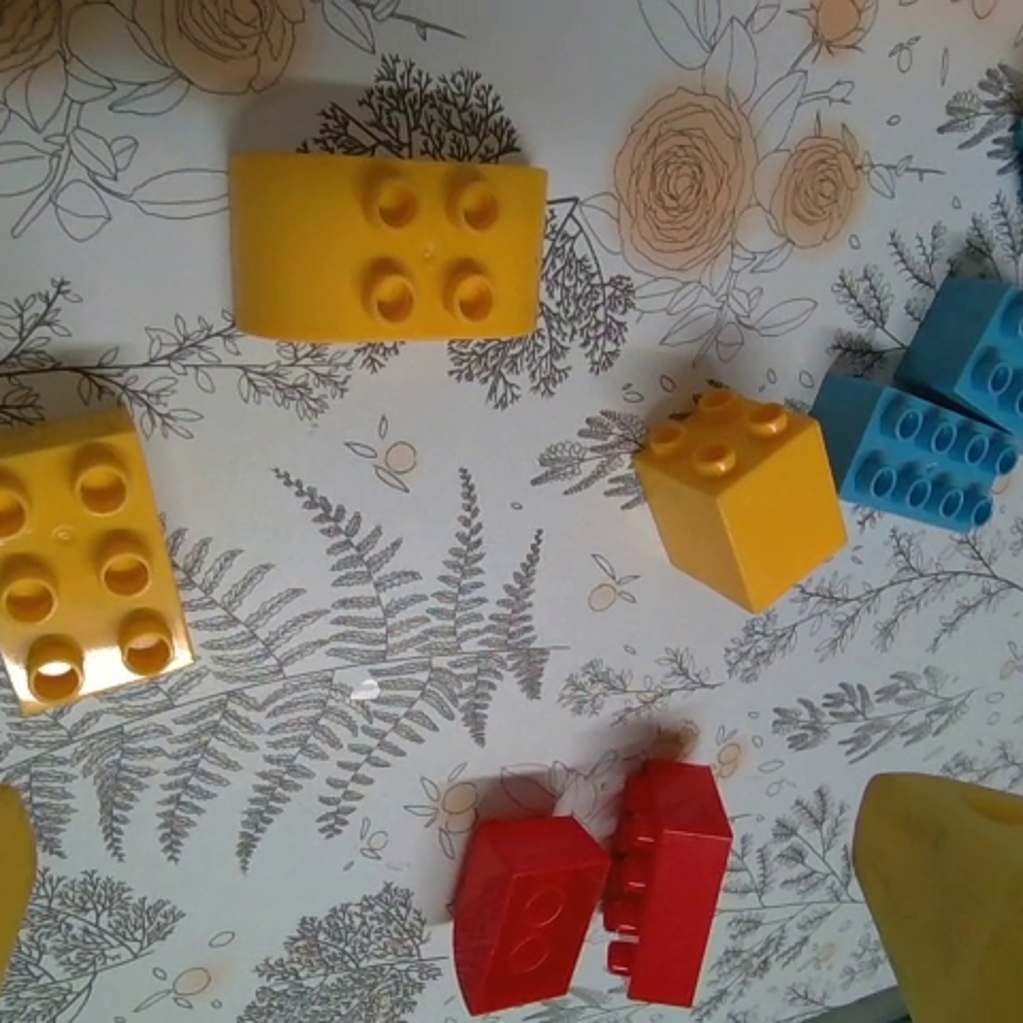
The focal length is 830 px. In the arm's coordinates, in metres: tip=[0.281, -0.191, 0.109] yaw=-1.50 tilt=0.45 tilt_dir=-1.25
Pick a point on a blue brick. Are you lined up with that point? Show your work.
Blue brick: pixel (989, 352)
Spot straight below the gripper: (245, 540)
Gap right in the picture ≈ 0.200 m
Gap up in the picture ≈ 0.026 m
Picture right, in the arm's axes = (cos(yaw), sin(yaw)) = (cos(-1.50), sin(-1.50)) = (0.071, -0.997)
Picture up, in the arm's axes = (-sin(yaw), cos(yaw)) = (0.997, 0.071)
Move = gap right · picture right + gap up · picture up = 0.200 · (0.071, -0.997) + 0.026 · (0.997, 0.071) = (0.040, -0.198) m
Target = tip + move = (0.281, -0.191) + (0.040, -0.198) = (0.321, -0.389) m
Distance to move = √(0.040² + (-0.198)²) = 0.202 m
Lined up (within 0.02 m)? 0.202 ≥ 0.02, so no
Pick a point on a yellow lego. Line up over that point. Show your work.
Yellow lego: pixel (350, 246)
Spot straight below the gripper: (245, 540)
Gap right in the picture ≈ 0.019 m
Gap up in the picture ≈ 0.060 m
Picture right, in the arm's axes = (cos(yaw), sin(yaw)) = (cos(-1.50), sin(-1.50)) = (0.071, -0.997)
Picture up, in the arm's axes = (-sin(yaw), cos(yaw)) = (0.997, 0.071)
Move = gap right · picture right + gap up · picture up = 0.019 · (0.071, -0.997) + 0.060 · (0.997, 0.071) = (0.061, -0.015) m
Target = tip + move = (0.281, -0.191) + (0.061, -0.015) = (0.342, -0.206) m
Distance to move = √(0.061² + (-0.015)²) = 0.063 m
Lined up before the move (within 0.02 m)? 0.063 ≥ 0.02, so no
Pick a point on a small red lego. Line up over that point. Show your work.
Small red lego: pixel (531, 883)
Spot straight below the gripper: (245, 540)
Gap right in the picture ≈ 0.061 m
Gap up in the picture ≈ -0.102 m
Picture right, in the arm's axes = (cos(yaw), sin(yaw)) = (cos(-1.50), sin(-1.50)) = (0.071, -0.997)
Picture up, in the arm's axes = (-sin(yaw), cos(yaw)) = (0.997, 0.071)
Move = gap right · picture right + gap up · picture up = 0.061 · (0.071, -0.997) + (-0.102) · (0.997, 0.071) = (-0.097, -0.068) m
Target = tip + move = (0.281, -0.191) + (-0.097, -0.068) = (0.184, -0.259) m
Distance to move = √((-0.097)² + (-0.068)²) = 0.118 m
Lined up before the move (within 0.02 m)? 0.118 ≥ 0.02, so no
